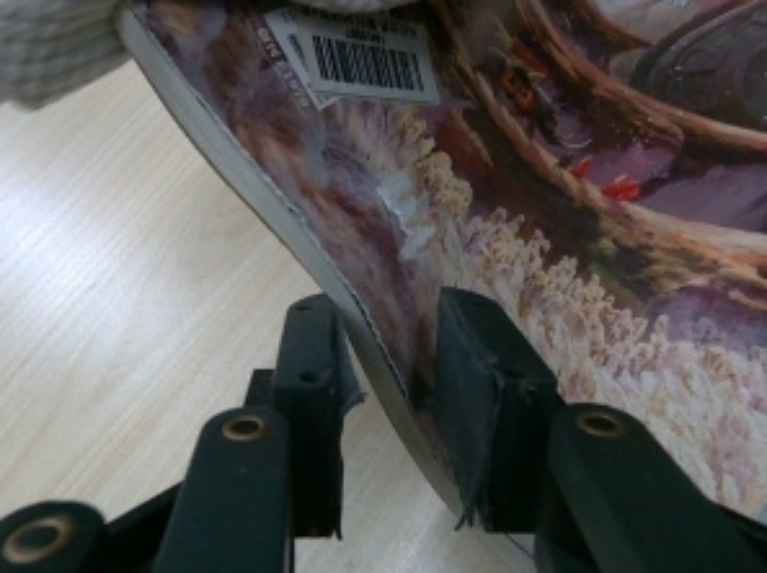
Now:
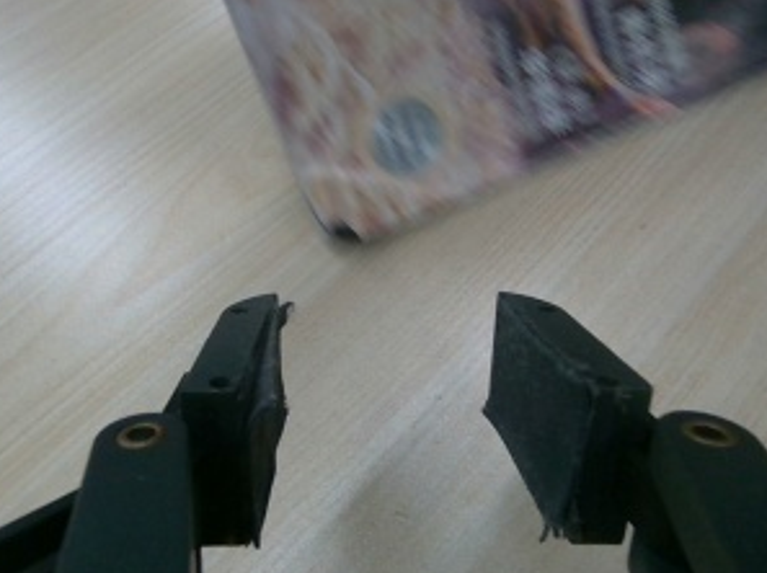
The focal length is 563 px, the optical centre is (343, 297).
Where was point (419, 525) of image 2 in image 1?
[372, 558]
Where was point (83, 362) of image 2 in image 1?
[76, 453]
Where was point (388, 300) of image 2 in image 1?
hidden
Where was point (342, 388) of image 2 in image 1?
hidden
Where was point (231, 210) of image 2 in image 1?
[189, 289]
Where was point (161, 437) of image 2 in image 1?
on the gripper
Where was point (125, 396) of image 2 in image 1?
[114, 478]
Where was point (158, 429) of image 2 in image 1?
on the gripper
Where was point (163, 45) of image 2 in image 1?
[119, 141]
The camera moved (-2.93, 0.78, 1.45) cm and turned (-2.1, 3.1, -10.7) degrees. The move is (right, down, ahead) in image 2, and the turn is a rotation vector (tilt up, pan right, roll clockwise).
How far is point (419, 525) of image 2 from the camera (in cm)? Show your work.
Match in image 1: (372, 558)
Lens distortion: small
With the camera's turn undone = (372, 558) rotated by (2.1, -3.1, 10.7) degrees = (295, 532)
Disparity in x = 295 - 419 = -124 px
Pixels from centre = 295 - 343 = -48 px
Depth = (focal length * move right - pixels from centre * move ahead) / disparity = (563 * (-2.93) - (-48) * 1.45) / (-124) = (-1649.59 - (-69.6)) / (-124) = -1579.99 / (-124) = 12.7 cm
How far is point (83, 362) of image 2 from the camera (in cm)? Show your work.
Match in image 1: (76, 453)
Lens distortion: small
With the camera's turn undone = (76, 453) rotated by (2.1, -3.1, 10.7) degrees = (17, 379)
Disparity in x = 17 - 83 = -66 px
Pixels from centre = 17 - 343 = -326 px
Depth = (focal length * move right - pixels from centre * move ahead) / disparity = (563 * (-2.93) - (-326) * 1.45) / (-66) = (-1649.59 - (-472.7)) / (-66) = -1176.89 / (-66) = 17.8 cm
